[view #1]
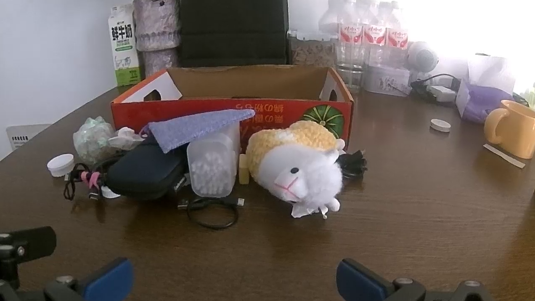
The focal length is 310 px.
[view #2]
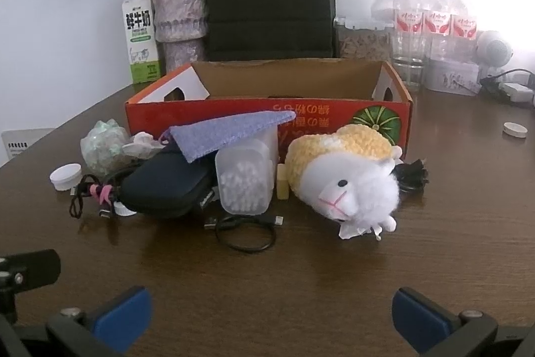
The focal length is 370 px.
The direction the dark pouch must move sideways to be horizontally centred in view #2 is right.
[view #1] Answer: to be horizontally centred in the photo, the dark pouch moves right.
